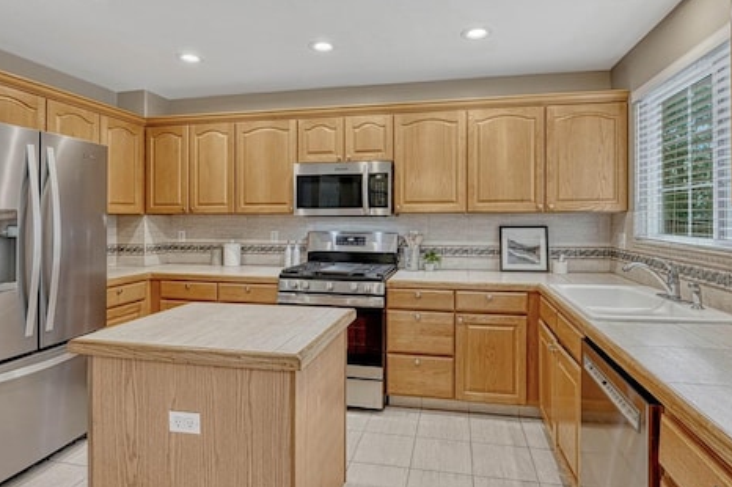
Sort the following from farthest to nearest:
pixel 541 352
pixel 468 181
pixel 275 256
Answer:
1. pixel 275 256
2. pixel 468 181
3. pixel 541 352

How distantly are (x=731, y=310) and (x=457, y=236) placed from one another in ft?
6.41

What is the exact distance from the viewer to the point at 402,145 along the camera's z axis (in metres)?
3.36

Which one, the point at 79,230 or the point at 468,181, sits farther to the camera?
the point at 468,181

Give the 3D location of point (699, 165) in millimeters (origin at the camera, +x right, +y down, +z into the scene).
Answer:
(1688, -397, 2171)

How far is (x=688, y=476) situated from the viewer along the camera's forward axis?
102cm

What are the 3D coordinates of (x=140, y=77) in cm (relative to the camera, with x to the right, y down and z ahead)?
(-180, -133, 347)

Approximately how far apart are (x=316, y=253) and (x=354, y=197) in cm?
67

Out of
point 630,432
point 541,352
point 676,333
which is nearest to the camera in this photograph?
point 630,432

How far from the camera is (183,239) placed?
4.20 m

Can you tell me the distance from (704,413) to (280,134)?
10.7 ft

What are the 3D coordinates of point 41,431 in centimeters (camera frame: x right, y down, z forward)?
(-169, 97, 235)

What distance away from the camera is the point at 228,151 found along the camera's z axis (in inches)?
146

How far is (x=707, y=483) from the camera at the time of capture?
37.1 inches

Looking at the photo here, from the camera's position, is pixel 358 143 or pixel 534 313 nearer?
pixel 534 313

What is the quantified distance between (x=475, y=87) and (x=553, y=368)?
2217 millimetres

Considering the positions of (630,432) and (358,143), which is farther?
(358,143)

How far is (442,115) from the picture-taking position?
3.29 meters

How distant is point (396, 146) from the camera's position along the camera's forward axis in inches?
133

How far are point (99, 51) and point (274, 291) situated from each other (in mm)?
2020

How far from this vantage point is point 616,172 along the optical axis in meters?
3.04

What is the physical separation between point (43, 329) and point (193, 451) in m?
1.54

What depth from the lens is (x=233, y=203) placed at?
3723 millimetres
